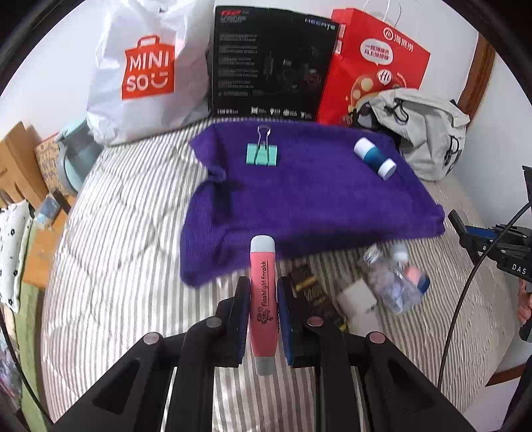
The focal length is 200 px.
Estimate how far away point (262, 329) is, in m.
0.105
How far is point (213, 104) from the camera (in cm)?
32.5
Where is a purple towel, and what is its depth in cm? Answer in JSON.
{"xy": [322, 200], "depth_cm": 24.8}
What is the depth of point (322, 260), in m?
0.207
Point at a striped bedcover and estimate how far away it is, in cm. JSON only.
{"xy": [115, 287], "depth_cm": 16.5}
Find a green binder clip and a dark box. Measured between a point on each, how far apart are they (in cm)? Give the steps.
Green binder clip: pixel (261, 153), depth ≈ 26.5 cm
Dark box: pixel (270, 56), depth ≈ 25.3 cm
Offset across the image ≈ 19.3 cm
Depth offset = 26.5 − 25.3 = 1.2 cm
Straight-line distance = √(offset across the image² + depth offset²) = √(19.3² + 1.2²) = 19.3 cm
